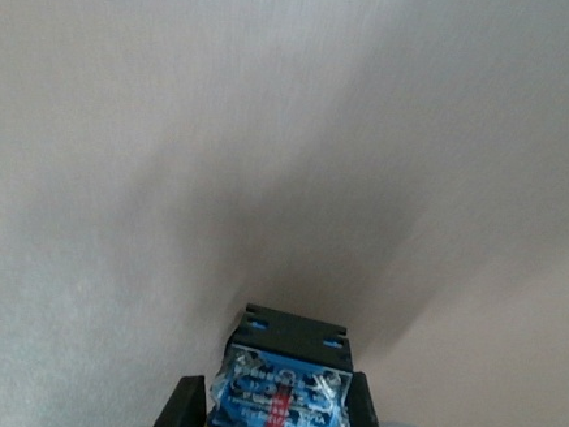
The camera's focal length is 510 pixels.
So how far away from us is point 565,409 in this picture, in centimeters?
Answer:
18.7
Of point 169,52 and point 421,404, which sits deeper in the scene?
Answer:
point 421,404
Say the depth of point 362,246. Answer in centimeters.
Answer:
17.1
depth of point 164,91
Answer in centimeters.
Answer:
15.9
